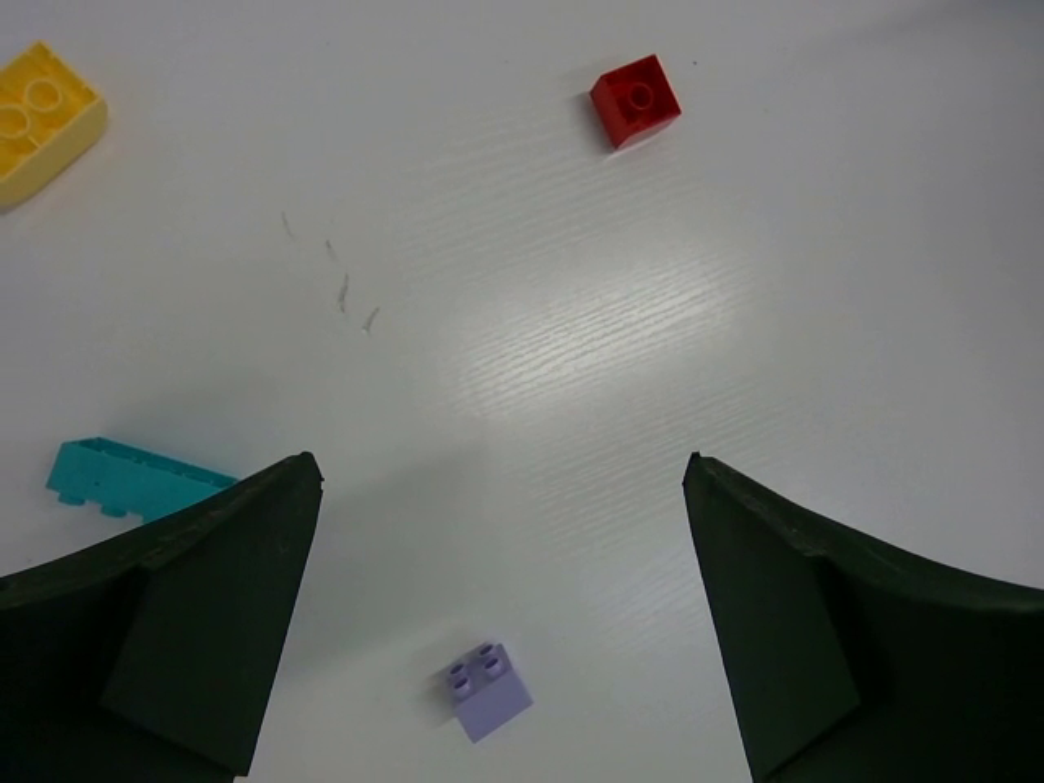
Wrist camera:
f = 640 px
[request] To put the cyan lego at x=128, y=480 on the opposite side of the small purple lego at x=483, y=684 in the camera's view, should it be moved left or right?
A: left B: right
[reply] B
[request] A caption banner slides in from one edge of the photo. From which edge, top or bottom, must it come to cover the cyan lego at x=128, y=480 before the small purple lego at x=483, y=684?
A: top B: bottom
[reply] A
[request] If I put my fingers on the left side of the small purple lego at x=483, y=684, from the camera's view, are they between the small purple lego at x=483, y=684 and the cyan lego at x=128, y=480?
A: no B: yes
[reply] B
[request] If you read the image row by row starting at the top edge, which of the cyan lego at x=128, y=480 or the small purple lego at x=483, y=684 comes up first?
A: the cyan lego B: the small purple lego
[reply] A
